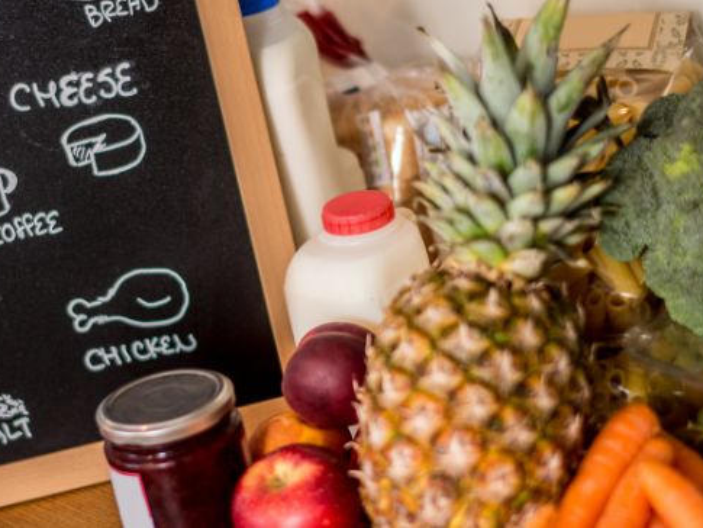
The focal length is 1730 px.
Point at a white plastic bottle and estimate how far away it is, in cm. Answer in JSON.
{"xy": [294, 108], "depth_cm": 103.7}
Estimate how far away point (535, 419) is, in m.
0.865
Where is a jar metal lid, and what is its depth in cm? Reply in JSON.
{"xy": [165, 406], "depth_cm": 94.0}
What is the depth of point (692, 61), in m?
1.045
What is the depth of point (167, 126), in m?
1.008
